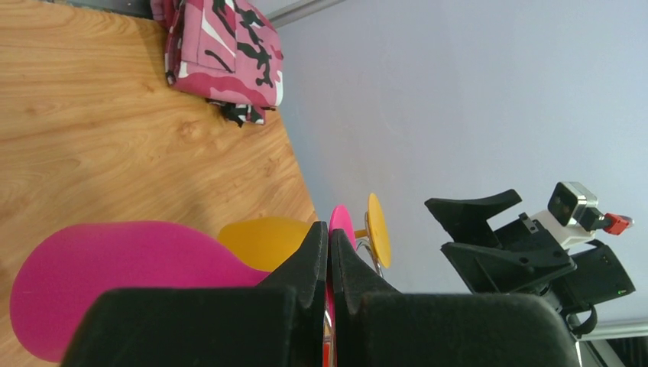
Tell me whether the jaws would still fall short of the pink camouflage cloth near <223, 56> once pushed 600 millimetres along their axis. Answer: no
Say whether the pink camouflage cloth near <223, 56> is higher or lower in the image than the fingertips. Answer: higher
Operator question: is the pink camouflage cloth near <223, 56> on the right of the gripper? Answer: no
